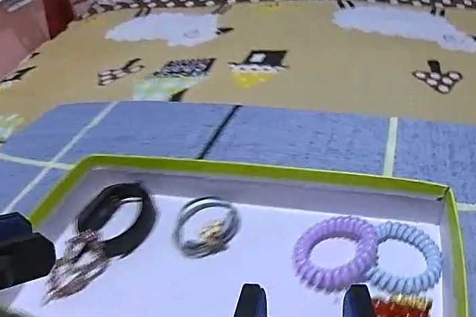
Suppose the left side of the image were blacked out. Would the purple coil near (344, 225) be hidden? no
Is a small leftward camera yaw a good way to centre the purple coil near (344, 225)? no
